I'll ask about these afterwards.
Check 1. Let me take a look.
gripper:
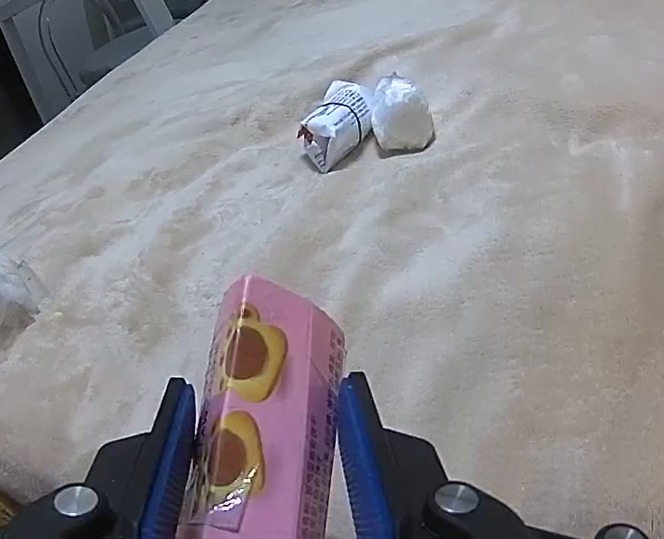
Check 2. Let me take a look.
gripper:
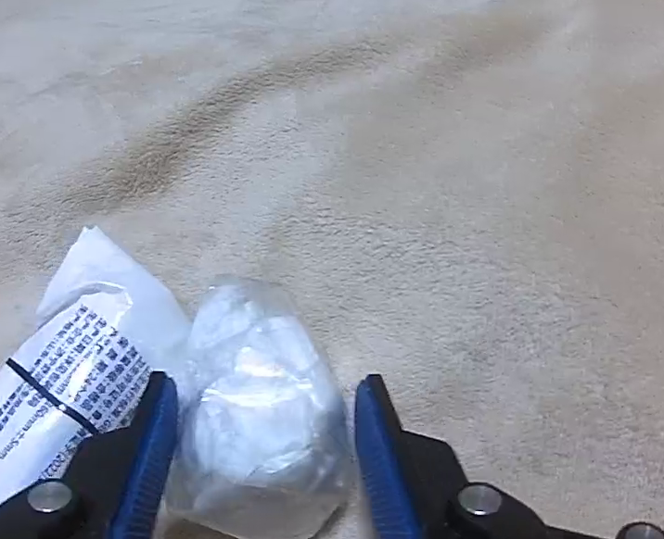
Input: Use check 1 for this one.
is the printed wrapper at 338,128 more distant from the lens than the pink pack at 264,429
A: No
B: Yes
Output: B
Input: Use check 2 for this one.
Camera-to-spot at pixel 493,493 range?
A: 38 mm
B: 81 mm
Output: B
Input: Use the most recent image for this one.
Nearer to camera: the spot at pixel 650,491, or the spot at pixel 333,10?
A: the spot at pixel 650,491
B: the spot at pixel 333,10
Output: A
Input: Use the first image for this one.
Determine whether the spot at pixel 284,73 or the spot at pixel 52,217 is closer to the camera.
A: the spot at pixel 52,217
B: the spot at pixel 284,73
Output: A
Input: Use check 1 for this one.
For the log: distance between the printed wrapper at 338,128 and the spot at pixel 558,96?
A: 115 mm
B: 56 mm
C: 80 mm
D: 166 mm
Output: D
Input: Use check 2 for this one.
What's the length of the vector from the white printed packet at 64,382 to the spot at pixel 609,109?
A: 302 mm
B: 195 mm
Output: B
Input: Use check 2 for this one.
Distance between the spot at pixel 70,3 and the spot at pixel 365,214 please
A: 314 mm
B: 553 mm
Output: A
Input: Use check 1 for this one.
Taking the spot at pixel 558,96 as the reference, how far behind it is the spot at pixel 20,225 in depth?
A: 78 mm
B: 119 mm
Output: A
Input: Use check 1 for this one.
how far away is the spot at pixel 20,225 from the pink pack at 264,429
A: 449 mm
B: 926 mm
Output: A
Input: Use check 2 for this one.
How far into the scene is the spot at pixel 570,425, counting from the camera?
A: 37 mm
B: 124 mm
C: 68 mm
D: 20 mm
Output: B
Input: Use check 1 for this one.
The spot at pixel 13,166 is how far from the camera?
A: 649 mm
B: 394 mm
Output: A
